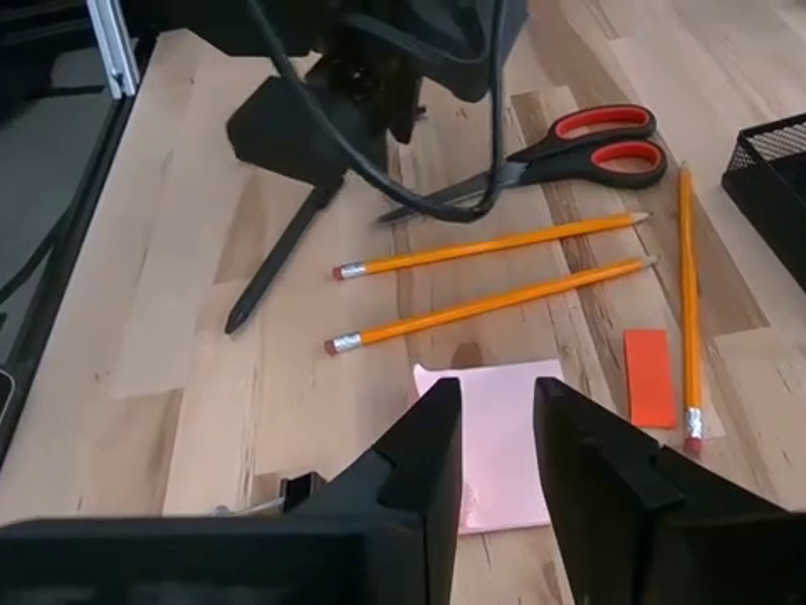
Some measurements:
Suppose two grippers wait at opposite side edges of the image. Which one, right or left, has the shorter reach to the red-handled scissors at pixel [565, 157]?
right
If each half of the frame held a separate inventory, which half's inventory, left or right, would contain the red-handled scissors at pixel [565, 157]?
right
